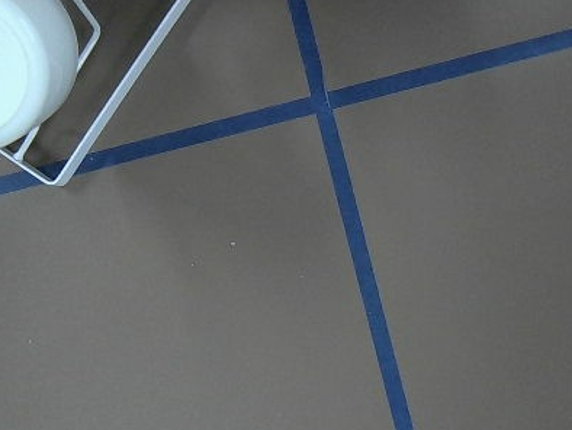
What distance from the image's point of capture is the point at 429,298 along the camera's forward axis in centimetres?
37.6

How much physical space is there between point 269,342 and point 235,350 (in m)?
0.020

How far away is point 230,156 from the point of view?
379mm

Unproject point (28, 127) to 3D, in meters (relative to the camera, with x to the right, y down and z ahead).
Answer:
(-0.089, -0.030, 0.238)

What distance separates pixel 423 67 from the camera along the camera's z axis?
1.234ft

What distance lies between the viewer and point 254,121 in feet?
1.243

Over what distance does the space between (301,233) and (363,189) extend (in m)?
0.042

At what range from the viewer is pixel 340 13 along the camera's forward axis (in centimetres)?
37.8

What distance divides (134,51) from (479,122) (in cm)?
19.5

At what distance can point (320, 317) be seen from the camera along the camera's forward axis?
37.8cm

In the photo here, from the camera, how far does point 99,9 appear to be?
1.247 ft

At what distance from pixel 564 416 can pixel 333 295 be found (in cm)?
14.7

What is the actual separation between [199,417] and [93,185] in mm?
144

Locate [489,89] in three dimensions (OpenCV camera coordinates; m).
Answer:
(0.113, -0.069, 0.376)

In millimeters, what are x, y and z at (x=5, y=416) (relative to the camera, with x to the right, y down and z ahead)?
(-160, 114, 382)

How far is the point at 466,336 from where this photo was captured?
14.78 inches

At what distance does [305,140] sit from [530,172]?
12.6 cm

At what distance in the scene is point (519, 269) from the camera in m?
0.375
